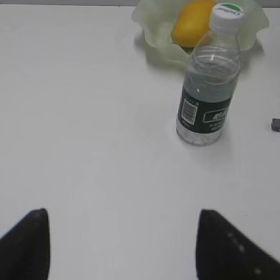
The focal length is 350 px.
Input: Could you estimate how far the bottle located at (209, 88) is from the fingertips of the gripper (cm)? Tell me briefly.
Output: The distance separating the bottle located at (209, 88) from the fingertips is 29.4 cm.
